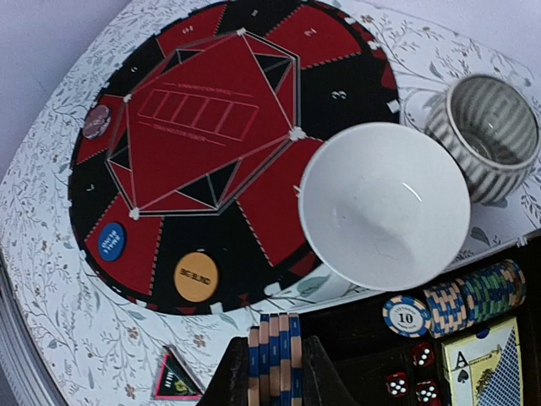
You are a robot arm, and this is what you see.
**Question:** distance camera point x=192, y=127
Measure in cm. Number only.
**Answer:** 32.9

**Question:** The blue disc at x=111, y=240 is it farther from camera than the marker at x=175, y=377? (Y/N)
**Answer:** Y.

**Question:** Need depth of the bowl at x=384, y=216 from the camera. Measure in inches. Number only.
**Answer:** 9.0

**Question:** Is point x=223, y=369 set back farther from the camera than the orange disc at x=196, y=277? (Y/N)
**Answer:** N.

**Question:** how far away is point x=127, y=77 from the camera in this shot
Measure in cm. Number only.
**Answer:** 41.6

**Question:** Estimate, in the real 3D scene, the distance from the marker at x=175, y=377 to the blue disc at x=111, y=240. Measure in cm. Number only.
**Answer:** 17.7

